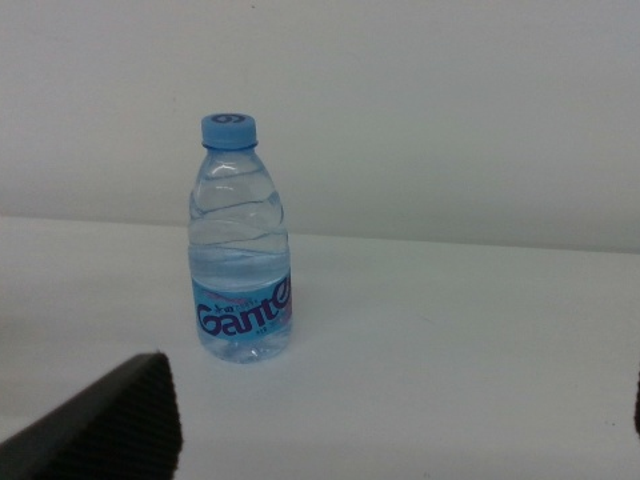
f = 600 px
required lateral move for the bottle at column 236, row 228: left
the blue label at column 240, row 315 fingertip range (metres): 0.305
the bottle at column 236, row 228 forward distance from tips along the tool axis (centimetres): 26.5
